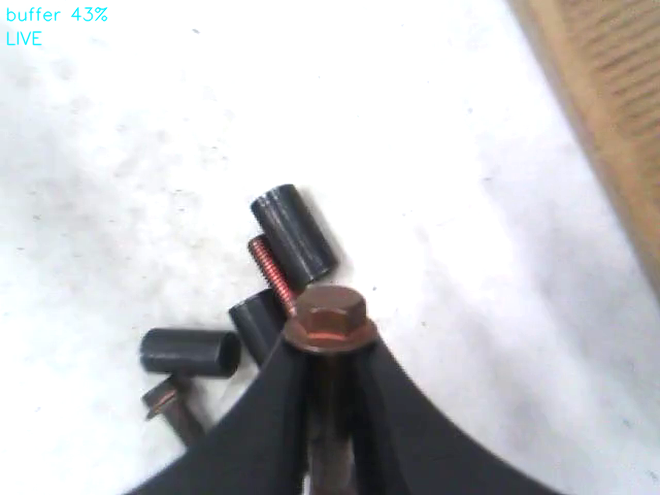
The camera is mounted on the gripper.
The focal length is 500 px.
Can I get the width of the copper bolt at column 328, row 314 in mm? 18 millimetres
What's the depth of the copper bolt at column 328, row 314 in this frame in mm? 102 millimetres
